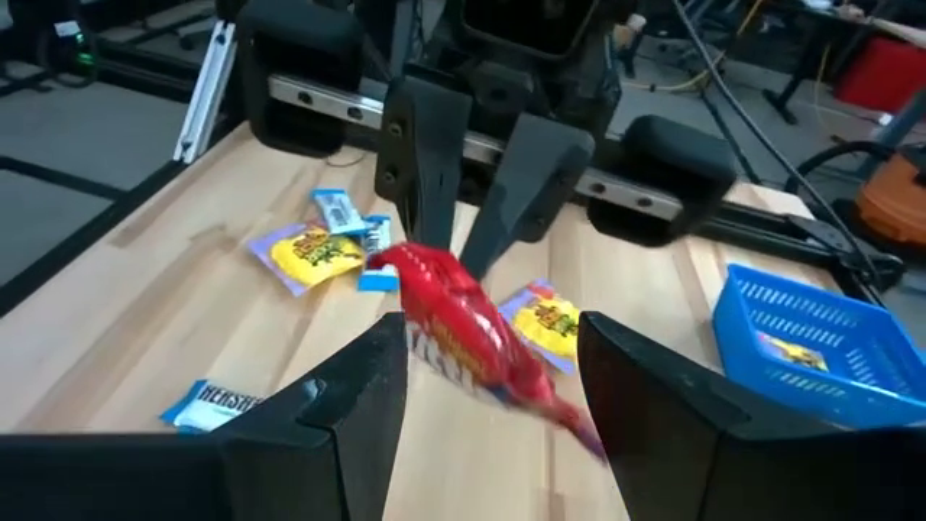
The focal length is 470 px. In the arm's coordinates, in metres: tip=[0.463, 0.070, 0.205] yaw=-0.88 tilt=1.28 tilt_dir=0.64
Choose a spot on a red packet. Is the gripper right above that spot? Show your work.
Red packet: pixel (460, 337)
Where the gripper would land: (505, 338)
Gap right in the image ≈ -0.011 m
Gap up in the image ≈ -0.004 m
Image right, in the arm's axes = (cos(yaw), sin(yaw)) = (cos(-0.88), sin(-0.88)) = (0.637, -0.771)
Image up, in the arm's axes = (-sin(yaw), cos(yaw)) = (0.771, 0.637)
Move = gap right × image right + gap up × image up = -0.011 × (0.637, -0.771) + (-0.004) × (0.771, 0.637) = (-0.010, 0.006) m
Target = tip + move = (0.463, 0.070) + (-0.010, 0.006) = (0.453, 0.076) m
Length of the move = √((-0.010)² + 0.006²) = 0.012 m
Lined up (within 0.02 m)? 0.012 < 0.02, so yes
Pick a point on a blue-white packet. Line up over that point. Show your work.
Blue-white packet: pixel (210, 405)
Where the gripper would land: (505, 338)
Gap right in the image ≈ -0.128 m
Gap up in the image ≈ 0.094 m (measured in the arm's xy plane; from this camera angle, the point appears below the landing spot)
Image right, in the arm's axes = (cos(yaw), sin(yaw)) = (cos(-0.88), sin(-0.88)) = (0.637, -0.771)
Image up, in the arm's axes = (-sin(yaw), cos(yaw)) = (0.771, 0.637)
Move = gap right × image right + gap up × image up = -0.128 × (0.637, -0.771) + 0.094 × (0.771, 0.637) = (-0.009, 0.159) m
Target = tip + move = (0.463, 0.070) + (-0.009, 0.159) = (0.454, 0.229) m
Length of the move = √((-0.009)² + 0.159²) = 0.159 m
Lined up already (within 0.02 m)? 0.159 ≥ 0.02, so no
